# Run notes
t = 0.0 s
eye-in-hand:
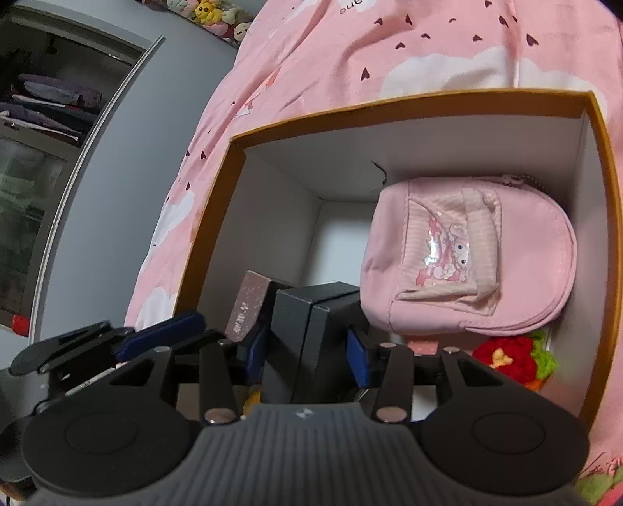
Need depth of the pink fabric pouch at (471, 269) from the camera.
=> 5.0 inches
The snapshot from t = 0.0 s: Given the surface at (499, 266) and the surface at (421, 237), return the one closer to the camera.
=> The surface at (499, 266)
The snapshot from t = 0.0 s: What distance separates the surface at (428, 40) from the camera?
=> 8.1 inches
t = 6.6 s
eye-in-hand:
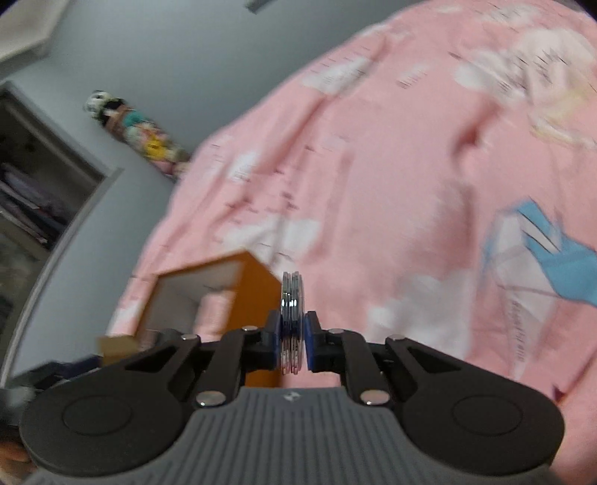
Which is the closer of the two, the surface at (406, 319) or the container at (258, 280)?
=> The surface at (406, 319)
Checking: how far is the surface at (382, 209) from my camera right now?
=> 11.5 inches
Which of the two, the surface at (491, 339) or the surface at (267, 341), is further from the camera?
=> The surface at (491, 339)
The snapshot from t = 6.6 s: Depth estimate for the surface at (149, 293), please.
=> 16.6 inches
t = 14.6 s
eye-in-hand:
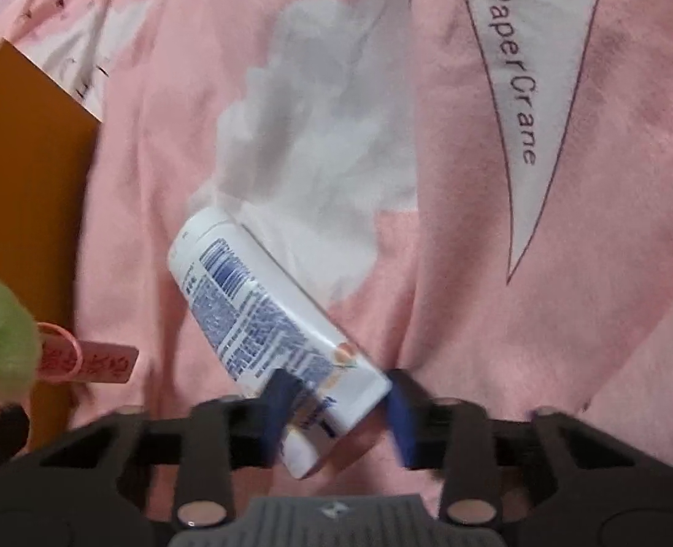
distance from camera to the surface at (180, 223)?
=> 9.3 inches
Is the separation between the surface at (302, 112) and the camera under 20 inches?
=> Yes
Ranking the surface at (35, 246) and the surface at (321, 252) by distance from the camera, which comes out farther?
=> The surface at (35, 246)
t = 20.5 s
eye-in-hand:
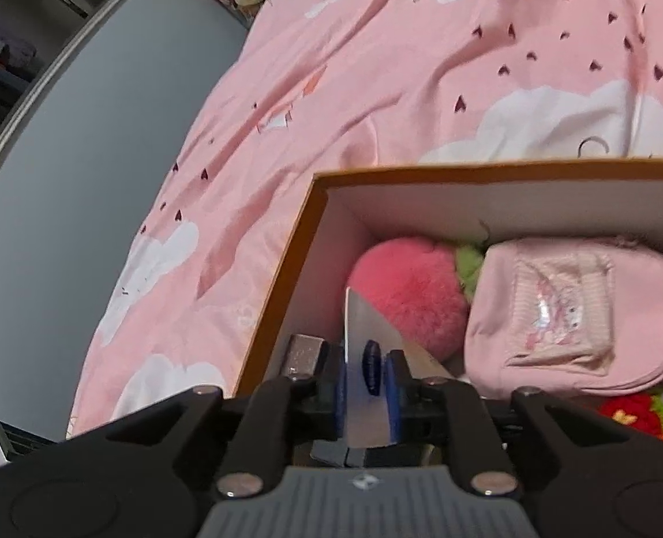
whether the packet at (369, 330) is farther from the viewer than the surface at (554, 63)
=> No
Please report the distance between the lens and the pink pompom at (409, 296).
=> 9.7 inches
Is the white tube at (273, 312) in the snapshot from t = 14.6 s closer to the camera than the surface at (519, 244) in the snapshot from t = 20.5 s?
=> Yes
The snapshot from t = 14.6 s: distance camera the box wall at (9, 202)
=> 8.3 inches
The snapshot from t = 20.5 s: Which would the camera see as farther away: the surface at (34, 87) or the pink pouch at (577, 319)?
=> The surface at (34, 87)
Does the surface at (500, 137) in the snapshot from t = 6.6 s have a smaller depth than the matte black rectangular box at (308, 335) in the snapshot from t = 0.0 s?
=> No
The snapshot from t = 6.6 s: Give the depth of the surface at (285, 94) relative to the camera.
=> 28.8 inches
